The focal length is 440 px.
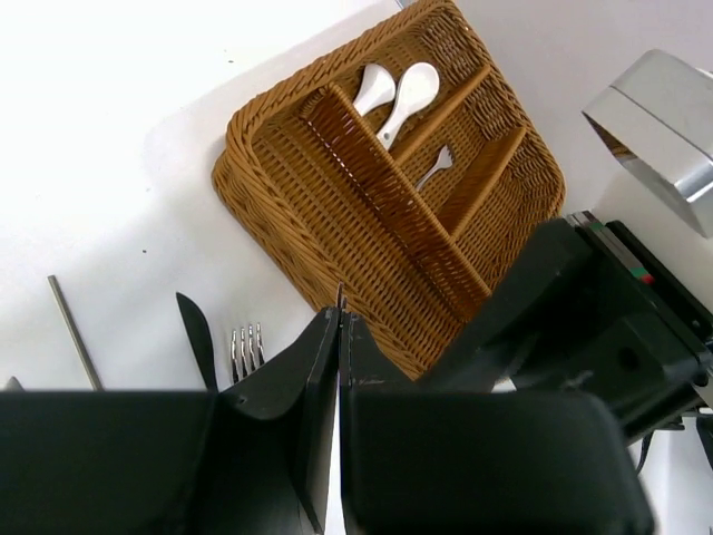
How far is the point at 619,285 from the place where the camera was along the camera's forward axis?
142 mm

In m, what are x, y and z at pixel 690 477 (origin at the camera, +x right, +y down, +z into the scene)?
(0.478, 0.295, 0.620)

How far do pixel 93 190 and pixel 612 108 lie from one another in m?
0.281

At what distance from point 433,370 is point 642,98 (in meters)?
0.122

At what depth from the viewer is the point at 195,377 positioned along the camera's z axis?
11.08 inches

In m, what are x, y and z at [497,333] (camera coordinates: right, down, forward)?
(0.054, 0.024, 0.167)

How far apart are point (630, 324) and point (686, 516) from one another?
65.8 centimetres

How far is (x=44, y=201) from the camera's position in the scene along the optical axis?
0.254 m

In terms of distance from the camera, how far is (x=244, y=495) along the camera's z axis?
5.3cm

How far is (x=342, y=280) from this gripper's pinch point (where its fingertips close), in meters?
0.153

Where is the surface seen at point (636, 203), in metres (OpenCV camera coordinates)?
(0.096, -0.023, 0.148)

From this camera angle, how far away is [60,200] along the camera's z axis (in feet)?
0.850

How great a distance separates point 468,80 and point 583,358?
0.442 meters

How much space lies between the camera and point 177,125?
318 millimetres

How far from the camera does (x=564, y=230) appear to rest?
0.154 metres

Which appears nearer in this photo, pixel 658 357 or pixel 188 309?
pixel 658 357

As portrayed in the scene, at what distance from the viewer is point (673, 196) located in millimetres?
114

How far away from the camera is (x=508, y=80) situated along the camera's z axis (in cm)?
61.7

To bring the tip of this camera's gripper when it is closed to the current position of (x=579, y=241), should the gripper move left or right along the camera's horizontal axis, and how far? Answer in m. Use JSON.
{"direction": "right", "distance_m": 0.083}

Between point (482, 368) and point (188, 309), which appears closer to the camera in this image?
point (482, 368)

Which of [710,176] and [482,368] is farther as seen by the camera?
[482,368]

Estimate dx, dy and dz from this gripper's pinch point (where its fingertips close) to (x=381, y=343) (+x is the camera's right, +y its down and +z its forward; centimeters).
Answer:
(2.3, 3.3, 15.2)

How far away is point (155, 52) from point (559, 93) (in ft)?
1.690

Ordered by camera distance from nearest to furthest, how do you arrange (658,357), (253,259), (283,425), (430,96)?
(283,425)
(658,357)
(253,259)
(430,96)

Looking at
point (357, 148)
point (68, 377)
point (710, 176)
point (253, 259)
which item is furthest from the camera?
point (357, 148)

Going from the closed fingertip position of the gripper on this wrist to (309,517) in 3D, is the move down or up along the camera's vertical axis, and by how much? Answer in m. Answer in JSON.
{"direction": "down", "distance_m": 0.034}

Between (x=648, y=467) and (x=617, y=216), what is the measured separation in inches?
23.12
